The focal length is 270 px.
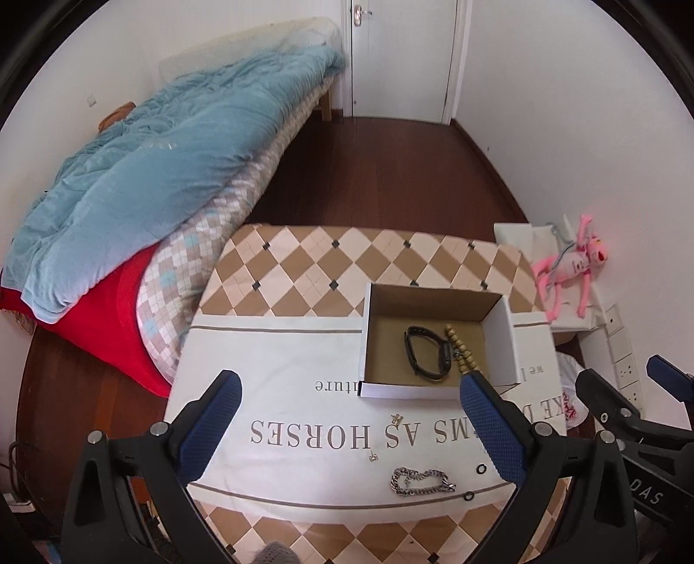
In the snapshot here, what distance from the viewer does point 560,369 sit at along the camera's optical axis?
1.982 feet

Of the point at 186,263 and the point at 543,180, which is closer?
the point at 186,263

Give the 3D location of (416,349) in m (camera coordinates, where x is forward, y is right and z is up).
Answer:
(0.336, 0.088, -0.072)

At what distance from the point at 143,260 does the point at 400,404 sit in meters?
0.47

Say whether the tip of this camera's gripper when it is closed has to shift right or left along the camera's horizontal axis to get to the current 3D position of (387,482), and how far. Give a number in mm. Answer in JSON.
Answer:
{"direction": "right", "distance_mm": 44}

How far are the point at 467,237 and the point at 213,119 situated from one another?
1.07 m

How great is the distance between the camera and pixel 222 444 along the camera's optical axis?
0.27 meters

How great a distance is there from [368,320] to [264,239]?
27.2 centimetres

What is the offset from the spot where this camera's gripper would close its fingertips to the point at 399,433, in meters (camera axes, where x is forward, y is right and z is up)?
(0.148, 0.060, -0.128)

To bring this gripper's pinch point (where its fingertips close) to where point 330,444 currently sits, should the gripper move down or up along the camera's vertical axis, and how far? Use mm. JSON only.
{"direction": "down", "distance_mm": 137}

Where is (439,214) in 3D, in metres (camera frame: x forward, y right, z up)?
(1.175, 0.431, 0.384)

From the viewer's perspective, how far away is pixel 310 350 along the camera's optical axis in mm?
339

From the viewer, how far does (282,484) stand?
0.796 ft

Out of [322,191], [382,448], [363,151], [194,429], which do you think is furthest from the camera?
[363,151]

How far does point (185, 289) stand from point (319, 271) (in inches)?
9.42

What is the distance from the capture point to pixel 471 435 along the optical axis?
0.27m

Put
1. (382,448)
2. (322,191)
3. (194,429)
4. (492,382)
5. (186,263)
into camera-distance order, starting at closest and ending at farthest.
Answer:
(194,429) < (382,448) < (492,382) < (186,263) < (322,191)

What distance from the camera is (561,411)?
0.27m

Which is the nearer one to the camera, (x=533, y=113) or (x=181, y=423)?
(x=181, y=423)

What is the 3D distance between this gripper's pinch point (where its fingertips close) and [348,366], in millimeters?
205

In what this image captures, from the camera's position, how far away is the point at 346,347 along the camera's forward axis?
34.2cm

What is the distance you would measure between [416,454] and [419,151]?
1.76 metres

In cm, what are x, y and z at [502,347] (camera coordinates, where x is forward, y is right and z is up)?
(28.7, 19.1, -6.6)

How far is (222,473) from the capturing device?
0.24 m

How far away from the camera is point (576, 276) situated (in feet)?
2.16

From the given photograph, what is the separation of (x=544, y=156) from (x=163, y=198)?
1.35 m

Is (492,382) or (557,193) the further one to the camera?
(557,193)
